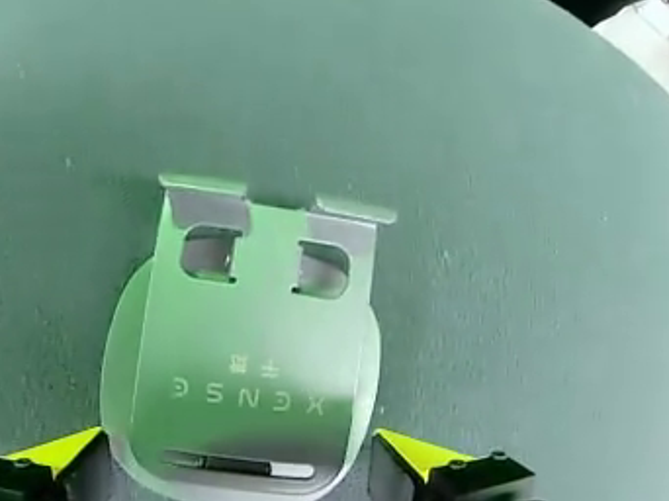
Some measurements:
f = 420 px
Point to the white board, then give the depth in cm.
no white board visible
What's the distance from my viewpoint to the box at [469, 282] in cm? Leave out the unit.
box not visible
